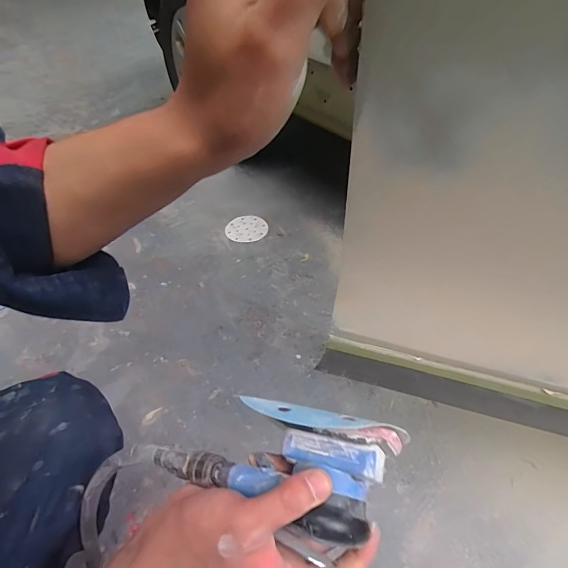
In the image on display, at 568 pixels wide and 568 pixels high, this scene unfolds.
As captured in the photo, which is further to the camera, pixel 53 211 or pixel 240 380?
pixel 240 380

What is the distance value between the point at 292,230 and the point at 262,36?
1099 mm

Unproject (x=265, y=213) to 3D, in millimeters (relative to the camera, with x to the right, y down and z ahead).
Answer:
(-67, -251, 1306)

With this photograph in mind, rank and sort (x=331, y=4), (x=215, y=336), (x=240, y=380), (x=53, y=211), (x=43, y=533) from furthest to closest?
(x=215, y=336) > (x=240, y=380) > (x=43, y=533) > (x=53, y=211) > (x=331, y=4)

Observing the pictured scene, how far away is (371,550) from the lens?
10.53 inches

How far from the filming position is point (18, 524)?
374 millimetres

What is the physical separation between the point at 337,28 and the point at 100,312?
0.26 m

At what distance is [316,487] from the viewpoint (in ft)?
0.82

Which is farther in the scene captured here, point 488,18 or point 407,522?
point 407,522

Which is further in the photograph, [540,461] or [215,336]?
[215,336]

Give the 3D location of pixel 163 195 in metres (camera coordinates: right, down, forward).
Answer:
(-0.076, -0.055, 0.231)

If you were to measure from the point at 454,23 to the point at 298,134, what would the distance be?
3.830 ft

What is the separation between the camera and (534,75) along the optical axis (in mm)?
163

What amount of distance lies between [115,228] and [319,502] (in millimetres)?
230

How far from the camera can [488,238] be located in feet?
0.81

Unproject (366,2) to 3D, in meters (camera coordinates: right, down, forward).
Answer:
(0.034, -0.117, 0.153)

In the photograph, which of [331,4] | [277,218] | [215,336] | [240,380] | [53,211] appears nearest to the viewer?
[331,4]

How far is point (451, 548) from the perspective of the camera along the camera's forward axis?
644 millimetres

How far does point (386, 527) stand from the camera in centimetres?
66.6

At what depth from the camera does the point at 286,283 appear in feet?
3.57

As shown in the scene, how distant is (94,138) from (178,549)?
10.51 inches

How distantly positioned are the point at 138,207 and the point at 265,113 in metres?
0.11

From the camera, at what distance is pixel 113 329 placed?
98.8cm
